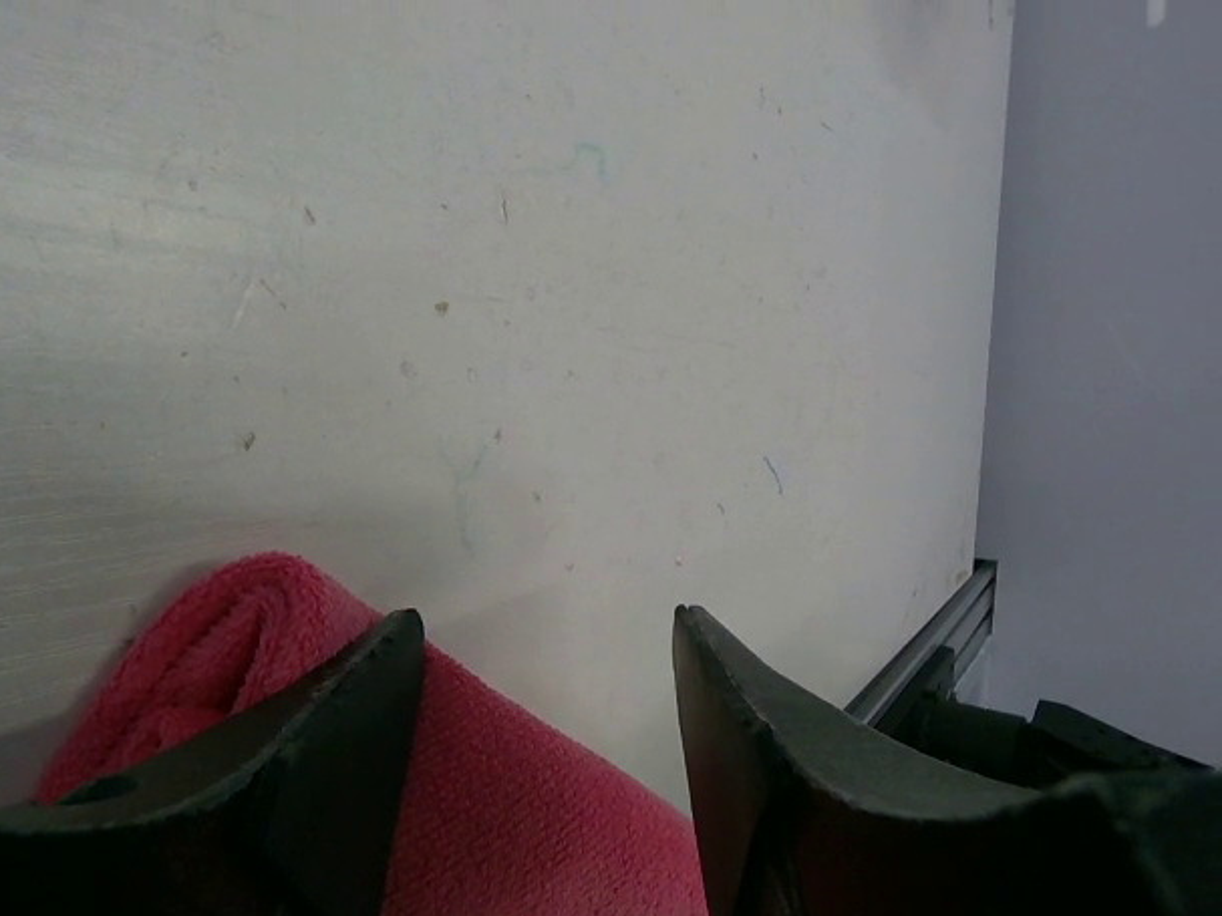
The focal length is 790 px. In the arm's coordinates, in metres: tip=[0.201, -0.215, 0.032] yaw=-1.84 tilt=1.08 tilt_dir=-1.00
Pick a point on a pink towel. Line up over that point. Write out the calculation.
Pink towel: at (534, 854)
Spot straight below the gripper: (439, 593)
Error right in the picture ≈ -0.009 m (measured in the arm's xy plane; from this camera angle, the point appears right of the landing spot)
Error up in the picture ≈ -0.043 m
Picture right, in the arm's axes = (cos(yaw), sin(yaw)) = (cos(-1.84), sin(-1.84)) = (-0.266, -0.964)
Picture up, in the arm's axes = (-sin(yaw), cos(yaw)) = (0.964, -0.266)
Move = error right * picture right + error up * picture up = -0.009 * (-0.266, -0.964) + (-0.043) * (0.964, -0.266) = (-0.039, 0.020) m
Goal = tip + move = (0.201, -0.215) + (-0.039, 0.020) = (0.162, -0.195) m
Distance to move = sqrt((-0.039)^2 + 0.020^2) = 0.044 m
Lined up before moving (within 0.02 m)? 0.044 >= 0.02, so no
